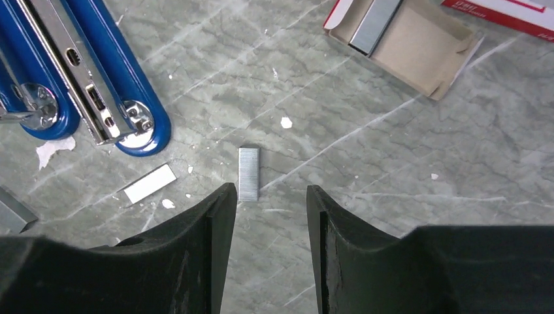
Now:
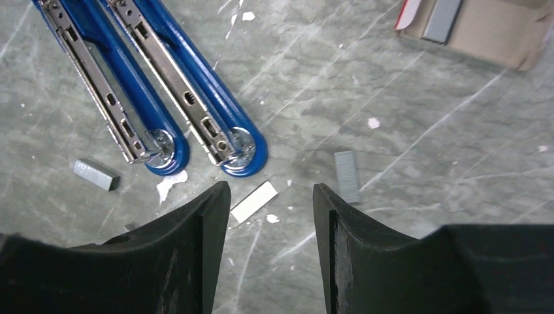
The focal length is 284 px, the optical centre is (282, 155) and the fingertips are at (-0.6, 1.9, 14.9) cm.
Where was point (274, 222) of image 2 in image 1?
[169, 207]
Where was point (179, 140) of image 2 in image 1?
[65, 101]
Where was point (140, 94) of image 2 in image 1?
[18, 36]
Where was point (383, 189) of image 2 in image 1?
[284, 191]
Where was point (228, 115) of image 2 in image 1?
[127, 84]
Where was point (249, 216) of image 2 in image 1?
[143, 197]
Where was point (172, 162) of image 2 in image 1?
[54, 126]
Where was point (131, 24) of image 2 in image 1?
out of view
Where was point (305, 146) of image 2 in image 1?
[211, 134]
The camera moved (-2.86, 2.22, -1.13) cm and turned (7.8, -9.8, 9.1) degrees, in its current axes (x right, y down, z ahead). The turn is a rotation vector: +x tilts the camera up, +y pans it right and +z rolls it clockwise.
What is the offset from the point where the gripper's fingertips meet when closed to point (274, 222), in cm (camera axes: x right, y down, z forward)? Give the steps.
In image 1: (169, 207)
Lens distortion: small
Corrected for the turn = (169, 207) rotated by (-7.8, 9.8, -9.1) degrees = (231, 258)
Disparity in x = 231 − 274 = -43 px
Pixels from centre = 231 − 282 = -51 px
Depth = (focal length × move right − pixels from centre × move ahead) ÷ disparity = (284 × (-2.86) − (-51) × (-1.13)) ÷ (-43) = (-812.24 − 57.63) ÷ (-43) = -869.87 ÷ (-43) = 20.2 cm
Right of the camera = (x − centre x) × depth ÷ focal length = (274 − 282) × 20.2 ÷ 284 = -0.6 cm
Down from the camera = (y − centre y) × depth ÷ focal length = (222 − 155) × 20.2 ÷ 284 = 4.8 cm
From the fingertips = (right, down, depth) − fingertips = (-0.6, 4.8, 20.2) − (-0.6, 1.9, 14.9) = (0.0, 2.9, 5.3) cm
Between the fingers? no
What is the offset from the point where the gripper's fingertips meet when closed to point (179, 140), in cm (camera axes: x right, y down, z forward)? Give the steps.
In image 1: (65, 101)
Lens distortion: small
Corrected for the turn = (65, 101) rotated by (-7.8, 9.8, -9.1) degrees = (133, 171)
Disparity in x = 133 − 179 = -46 px
Pixels from centre = 133 − 282 = -149 px
Depth = (focal length × move right − pixels from centre × move ahead) ÷ disparity = (284 × (-2.86) − (-149) × (-1.13)) ÷ (-46) = (-812.24 − 168.37) ÷ (-46) = -980.61 ÷ (-46) = 21.3 cm
Right of the camera = (x − centre x) × depth ÷ focal length = (179 − 282) × 21.3 ÷ 284 = -7.7 cm
Down from the camera = (y − centre y) × depth ÷ focal length = (140 − 155) × 21.3 ÷ 284 = -1.1 cm
From the fingertips = (right, down, depth) − fingertips = (-7.7, -1.1, 21.3) − (-0.6, 1.9, 14.9) = (-7.1, -3.0, 6.4) cm
Between the fingers? no
